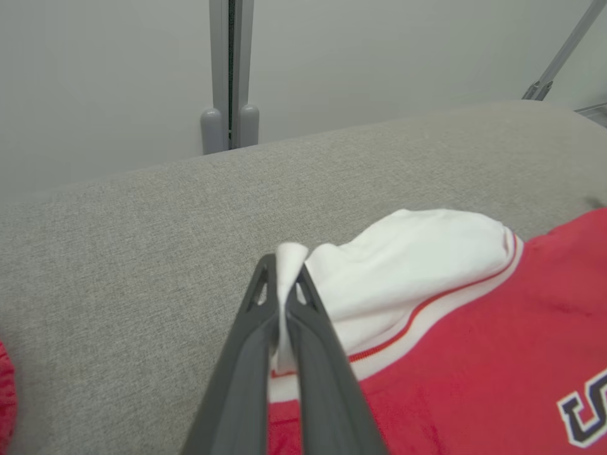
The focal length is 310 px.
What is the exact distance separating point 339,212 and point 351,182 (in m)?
0.044

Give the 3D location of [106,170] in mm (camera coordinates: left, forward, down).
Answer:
(335, 512, -98)

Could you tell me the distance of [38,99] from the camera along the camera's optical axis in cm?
39.7

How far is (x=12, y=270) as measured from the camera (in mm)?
161

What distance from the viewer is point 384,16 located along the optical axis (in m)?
0.588

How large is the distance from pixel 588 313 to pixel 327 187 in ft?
0.627

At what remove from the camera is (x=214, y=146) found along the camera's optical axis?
0.582 m

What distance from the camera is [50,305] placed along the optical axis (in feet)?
0.490

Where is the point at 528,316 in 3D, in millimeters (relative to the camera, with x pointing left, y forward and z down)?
(-135, 186, 54)

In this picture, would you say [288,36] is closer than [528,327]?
No

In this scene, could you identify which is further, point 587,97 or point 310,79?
point 587,97

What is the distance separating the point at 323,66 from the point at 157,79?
301mm

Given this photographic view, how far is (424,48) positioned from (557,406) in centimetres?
73.6

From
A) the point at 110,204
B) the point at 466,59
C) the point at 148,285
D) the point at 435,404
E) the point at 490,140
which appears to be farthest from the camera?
the point at 466,59

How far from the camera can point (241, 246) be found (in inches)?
7.76

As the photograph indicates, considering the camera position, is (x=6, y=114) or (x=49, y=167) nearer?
(x=6, y=114)

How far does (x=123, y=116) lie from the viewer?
47.2 centimetres

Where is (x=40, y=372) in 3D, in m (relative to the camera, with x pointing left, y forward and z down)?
(0.119, 0.127, 0.065)

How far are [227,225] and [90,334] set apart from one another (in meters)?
0.101

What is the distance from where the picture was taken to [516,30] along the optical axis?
2.608ft

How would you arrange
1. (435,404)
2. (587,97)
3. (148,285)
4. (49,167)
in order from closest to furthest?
1. (435,404)
2. (148,285)
3. (49,167)
4. (587,97)

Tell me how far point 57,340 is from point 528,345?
24.8 centimetres

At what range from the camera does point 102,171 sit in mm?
509
